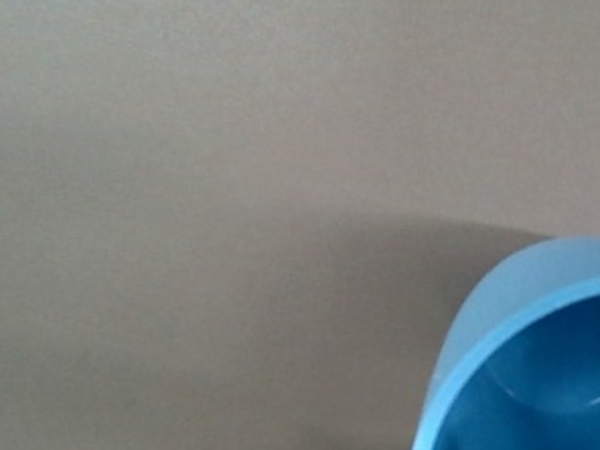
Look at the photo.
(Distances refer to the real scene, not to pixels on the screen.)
1. For the log: distance between the spot at pixel (x=432, y=41) and the spot at pixel (x=467, y=84)?
0.6 inches
2. For the log: distance between the spot at pixel (x=519, y=234) and the spot at pixel (x=53, y=13)?
5.7 inches
3. For the log: distance between the spot at pixel (x=313, y=373) and the spot at pixel (x=412, y=390)?
1.2 inches
4. Work out how far the spot at pixel (x=53, y=13) is from the camera's viewpoint.
9.3 inches
5. Estimate how far from the lens the spot at pixel (x=313, y=373) is.
9.3 inches
6. the spot at pixel (x=467, y=84) further than 20 inches from cam
Yes or no?
no
